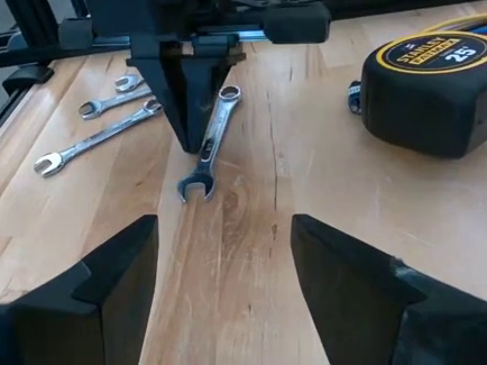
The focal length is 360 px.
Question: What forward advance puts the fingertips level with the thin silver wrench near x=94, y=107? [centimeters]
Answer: 24.5 centimeters

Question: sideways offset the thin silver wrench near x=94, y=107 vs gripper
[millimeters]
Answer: 104 millimeters to the left

